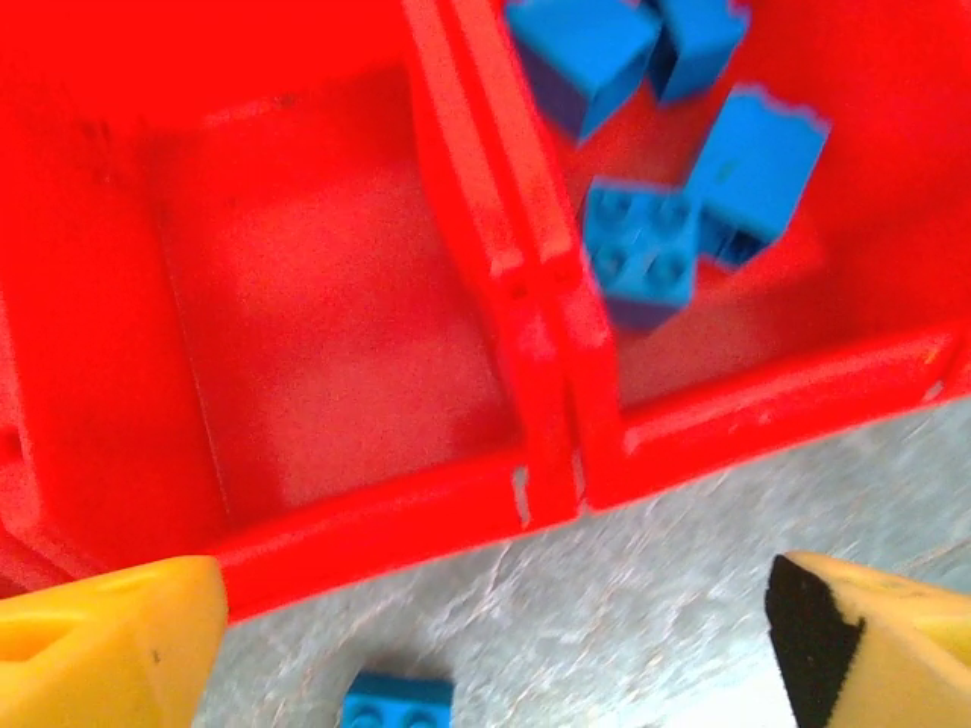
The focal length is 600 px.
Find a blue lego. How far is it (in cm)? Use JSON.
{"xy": [763, 147], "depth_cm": 17.4}
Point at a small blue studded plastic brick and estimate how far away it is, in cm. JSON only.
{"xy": [380, 701], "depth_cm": 17.4}
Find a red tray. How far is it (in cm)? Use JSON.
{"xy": [311, 349], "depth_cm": 20.4}
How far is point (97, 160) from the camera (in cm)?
18.8
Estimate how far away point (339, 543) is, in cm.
15.5
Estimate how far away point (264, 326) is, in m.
0.20
